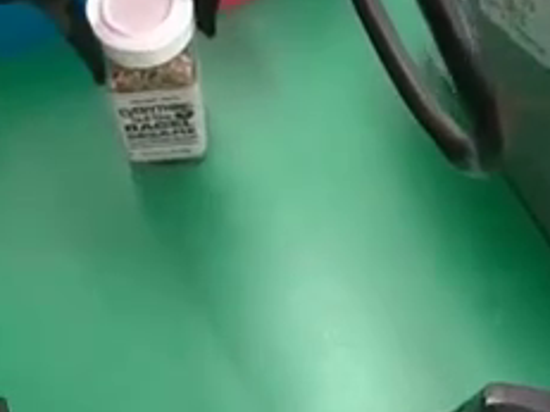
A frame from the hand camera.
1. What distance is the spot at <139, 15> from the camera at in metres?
0.326 m
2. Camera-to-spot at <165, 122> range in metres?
0.374 m
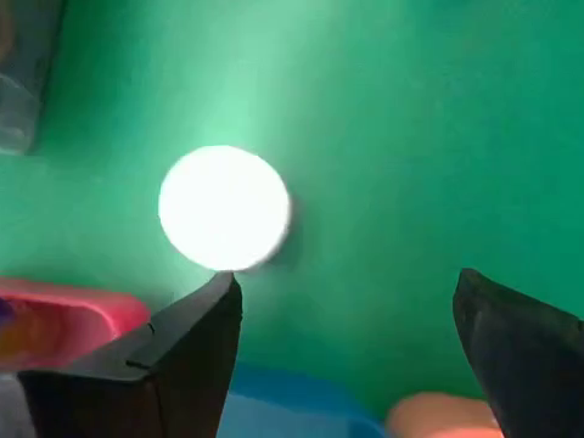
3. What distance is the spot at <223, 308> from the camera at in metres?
0.087 m
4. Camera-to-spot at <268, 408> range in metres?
0.191 m
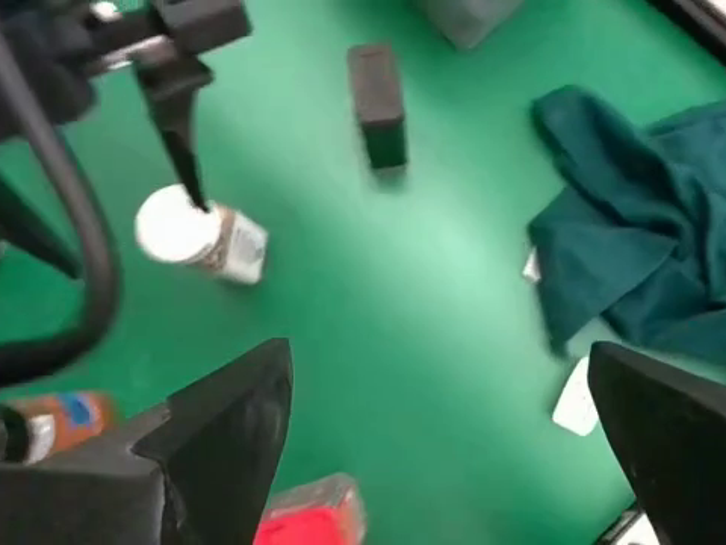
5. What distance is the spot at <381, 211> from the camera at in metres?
0.389 m
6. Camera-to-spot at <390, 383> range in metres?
0.367 m
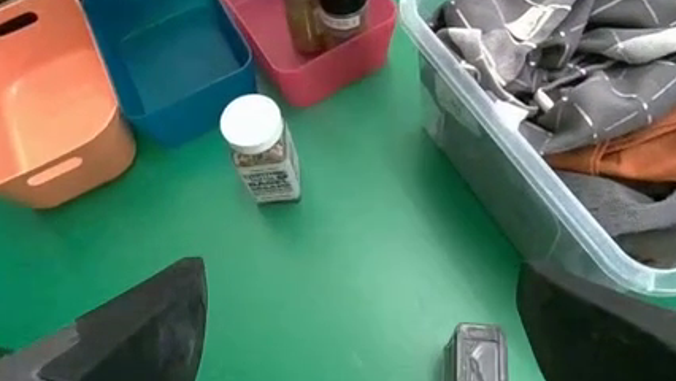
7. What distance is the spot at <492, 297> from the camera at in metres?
0.413 m
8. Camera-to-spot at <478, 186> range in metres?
0.432 m
